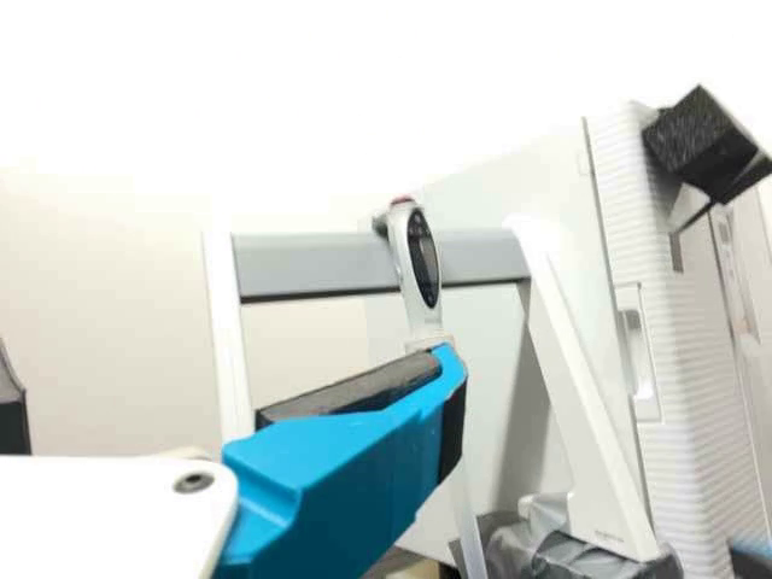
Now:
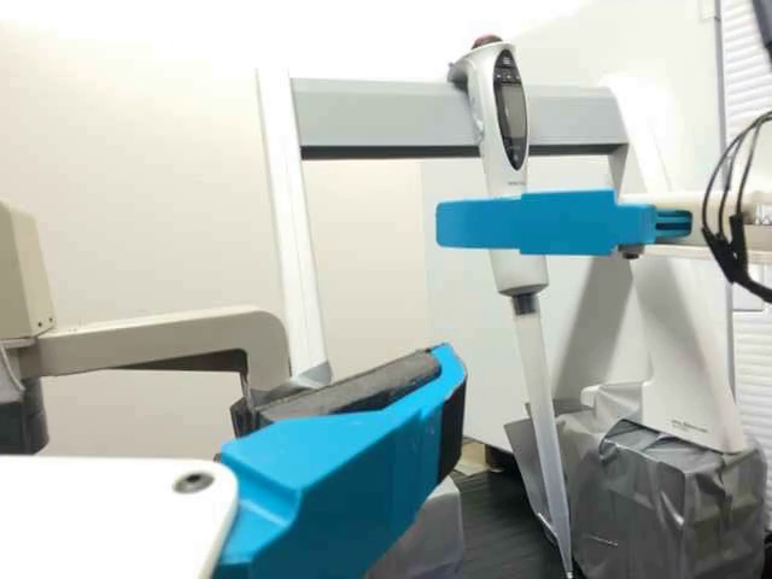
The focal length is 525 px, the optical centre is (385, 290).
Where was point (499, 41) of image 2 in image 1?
[411, 201]
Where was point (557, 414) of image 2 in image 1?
[493, 530]
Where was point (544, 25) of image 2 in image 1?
[458, 173]
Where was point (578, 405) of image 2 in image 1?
[514, 518]
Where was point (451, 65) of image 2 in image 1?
[374, 219]
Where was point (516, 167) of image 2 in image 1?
[431, 305]
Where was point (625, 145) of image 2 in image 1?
[528, 278]
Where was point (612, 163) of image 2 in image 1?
[520, 292]
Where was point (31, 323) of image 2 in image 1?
out of view
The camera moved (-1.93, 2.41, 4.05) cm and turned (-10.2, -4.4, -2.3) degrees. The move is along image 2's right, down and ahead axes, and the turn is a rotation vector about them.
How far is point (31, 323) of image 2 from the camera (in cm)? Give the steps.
Match in image 1: out of view, so can't triangulate
Depth by eye ≈ 24.4 cm
